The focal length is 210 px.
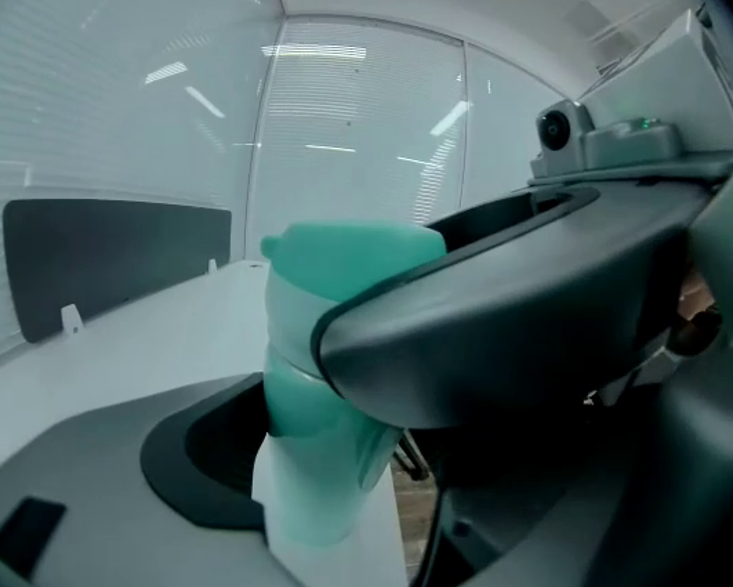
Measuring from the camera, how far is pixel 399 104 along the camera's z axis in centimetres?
88.6

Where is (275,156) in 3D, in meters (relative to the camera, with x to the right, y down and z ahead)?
(-0.469, -0.723, 0.899)

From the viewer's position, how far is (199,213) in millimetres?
543

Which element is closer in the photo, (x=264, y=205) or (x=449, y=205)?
(x=264, y=205)

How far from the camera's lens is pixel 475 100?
0.912 m

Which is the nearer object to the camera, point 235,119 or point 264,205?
point 235,119

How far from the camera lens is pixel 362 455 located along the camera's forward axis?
0.068 metres

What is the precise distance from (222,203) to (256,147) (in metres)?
0.425

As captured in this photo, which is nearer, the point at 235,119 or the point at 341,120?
the point at 235,119

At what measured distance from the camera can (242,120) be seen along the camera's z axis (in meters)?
0.683

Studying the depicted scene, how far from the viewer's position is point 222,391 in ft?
0.200

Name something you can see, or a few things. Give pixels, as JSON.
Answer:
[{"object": "green travel cup", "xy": [312, 456]}]

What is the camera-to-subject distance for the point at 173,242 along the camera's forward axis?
448 millimetres

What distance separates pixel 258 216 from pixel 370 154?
689 millimetres

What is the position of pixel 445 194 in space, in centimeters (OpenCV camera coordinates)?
(45.4, -54.8, 107.7)

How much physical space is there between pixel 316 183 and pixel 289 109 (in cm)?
45.9

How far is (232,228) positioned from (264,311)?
0.639 meters

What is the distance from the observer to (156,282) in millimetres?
406
